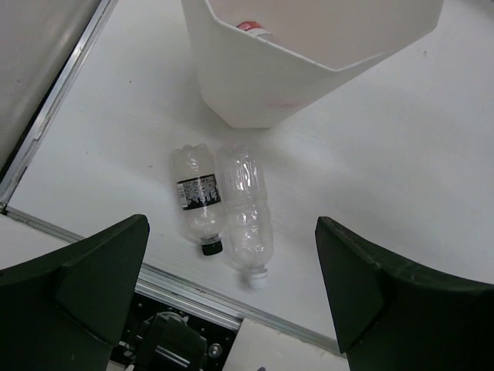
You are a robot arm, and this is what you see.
Is the labelled bottle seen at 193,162 too wide for the fingers, given they open to 3 cm?
Answer: Yes
If someone slid the labelled bottle over to the white cap seen at 256,278, would it travel up or down in the frame?
Answer: Down
